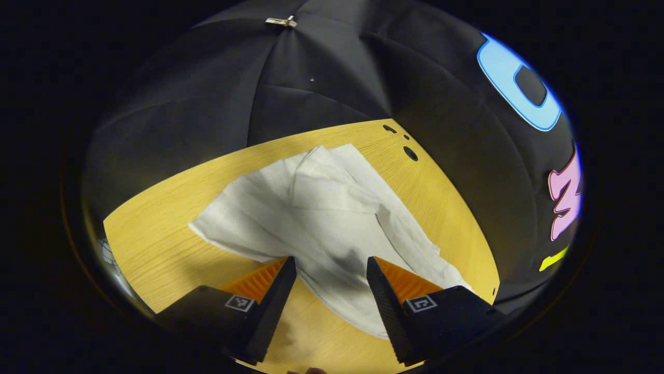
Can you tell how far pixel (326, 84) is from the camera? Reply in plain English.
Maybe 421 mm.

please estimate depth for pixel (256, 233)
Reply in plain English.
The depth is 140 mm.

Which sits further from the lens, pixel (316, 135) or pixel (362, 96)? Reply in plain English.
It would be pixel (362, 96).

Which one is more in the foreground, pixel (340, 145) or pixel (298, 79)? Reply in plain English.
Pixel (340, 145) is in front.

